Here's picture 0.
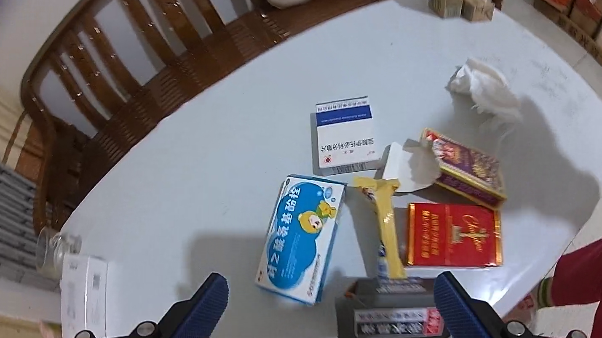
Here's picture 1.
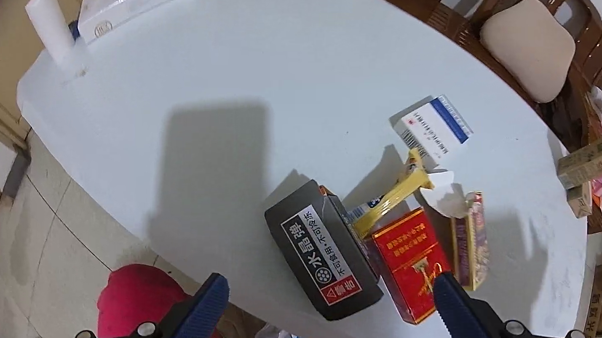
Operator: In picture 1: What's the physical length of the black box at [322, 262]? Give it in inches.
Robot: Roughly 3.8 inches.
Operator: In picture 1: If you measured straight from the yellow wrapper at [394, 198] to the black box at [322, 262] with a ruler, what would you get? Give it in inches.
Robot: roughly 2.9 inches
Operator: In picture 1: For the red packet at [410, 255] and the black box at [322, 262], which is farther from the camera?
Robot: The red packet, I'd say.
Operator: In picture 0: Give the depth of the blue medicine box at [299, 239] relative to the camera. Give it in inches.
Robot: Maybe 9.0 inches.
